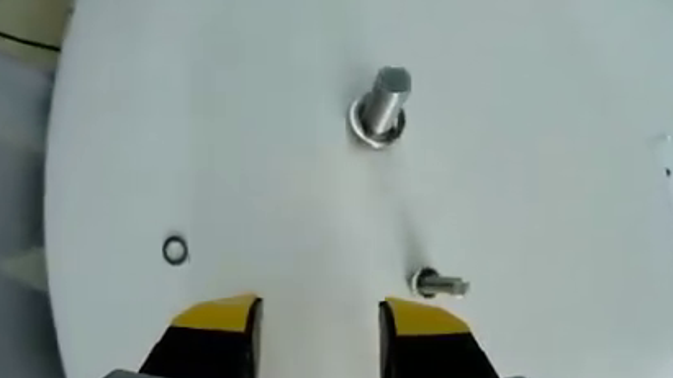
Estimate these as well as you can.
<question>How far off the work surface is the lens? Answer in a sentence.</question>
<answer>It's 0.213 metres up.</answer>
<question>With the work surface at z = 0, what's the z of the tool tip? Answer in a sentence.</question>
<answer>I'd estimate 0.074 metres.</answer>
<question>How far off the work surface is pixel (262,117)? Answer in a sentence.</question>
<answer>It's 0.000 metres up.</answer>
